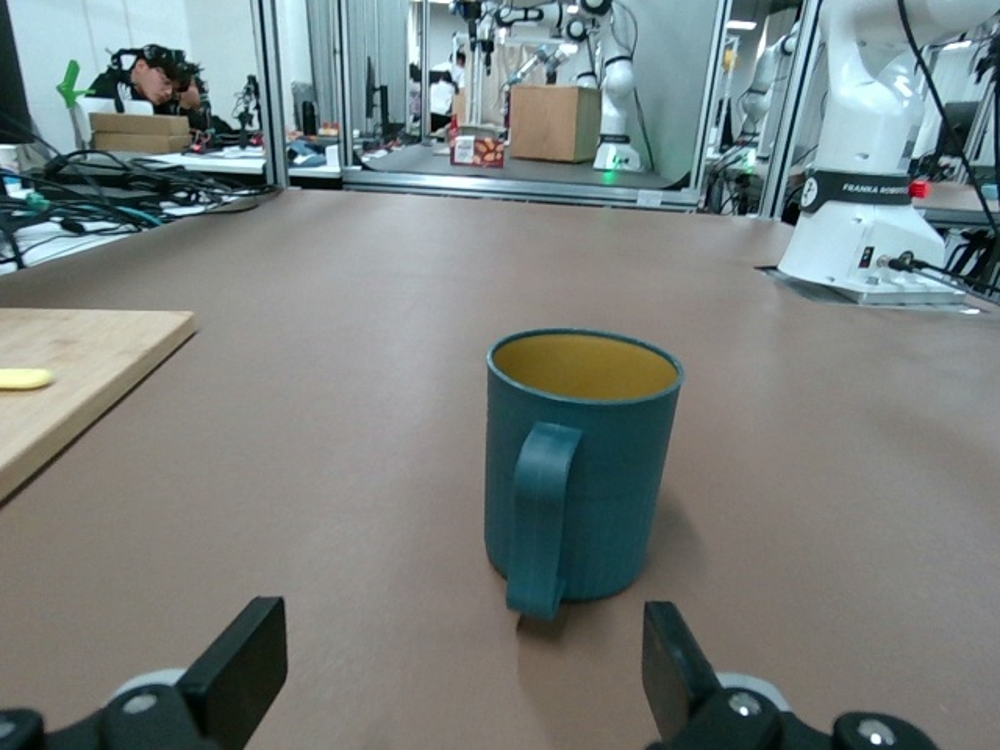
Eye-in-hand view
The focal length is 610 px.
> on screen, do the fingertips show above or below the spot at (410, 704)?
above
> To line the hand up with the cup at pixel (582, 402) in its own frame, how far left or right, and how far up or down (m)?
right 0.037 m, up 0.051 m
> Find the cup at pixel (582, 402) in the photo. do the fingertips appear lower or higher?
lower
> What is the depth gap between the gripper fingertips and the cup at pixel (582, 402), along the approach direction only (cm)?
4.8 cm
